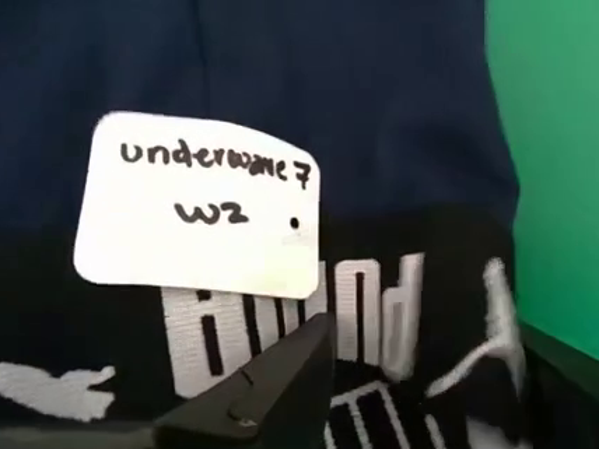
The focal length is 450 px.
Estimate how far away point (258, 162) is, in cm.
10.5
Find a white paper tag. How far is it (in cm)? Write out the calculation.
Position in the image: (203, 196)
Endpoints: (84, 195), (318, 213)
Apparent size = sqrt((318 - 84)^2 + (213 - 195)^2) = 235 px
True size ≈ 5.1 cm
Depth = focal length * true size / apparent size = 450 * 5.1 / 235 = 9.8 cm
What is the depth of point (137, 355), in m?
0.100
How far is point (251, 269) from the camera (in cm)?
10.3
